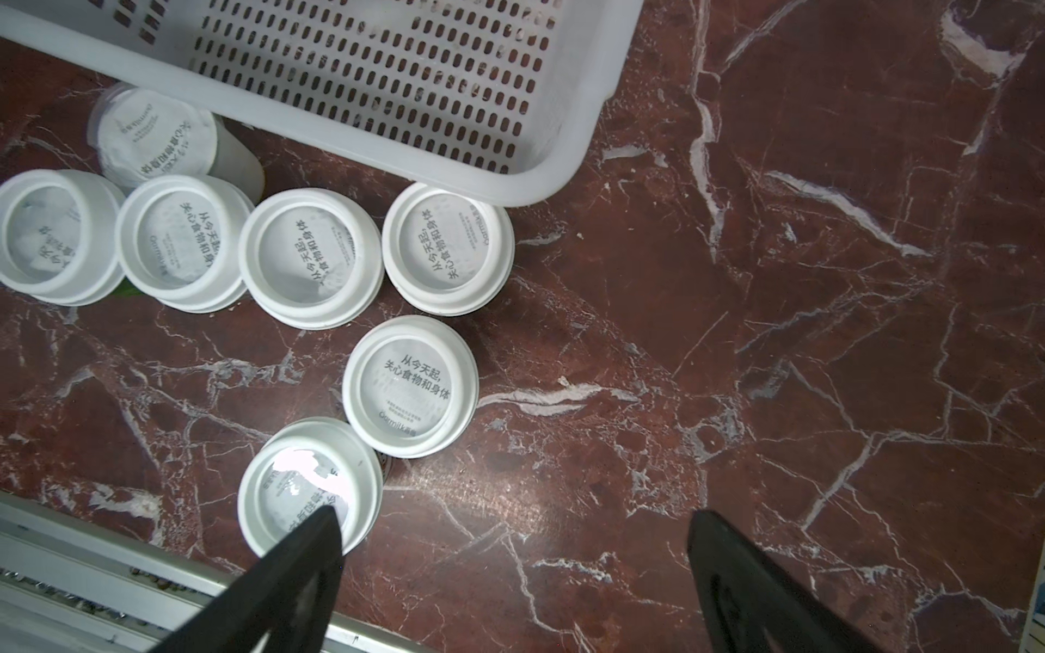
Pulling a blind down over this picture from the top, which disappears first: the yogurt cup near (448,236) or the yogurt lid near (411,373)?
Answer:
the yogurt cup
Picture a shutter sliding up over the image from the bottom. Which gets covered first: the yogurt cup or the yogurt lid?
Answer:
the yogurt lid
